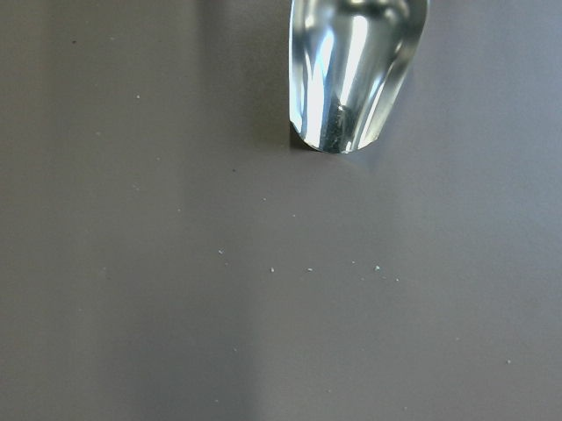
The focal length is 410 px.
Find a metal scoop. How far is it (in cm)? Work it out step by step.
Location: (352, 47)
Edges: (290, 76), (404, 76)
Apparent size = 404 - 290 = 114 px
Physical size ≈ 8.3 cm
Depth = focal length * physical size / apparent size = 410 * 8.3 / 114 = 29.9 cm
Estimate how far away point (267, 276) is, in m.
0.31
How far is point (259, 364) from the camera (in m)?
0.30
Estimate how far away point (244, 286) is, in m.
0.31
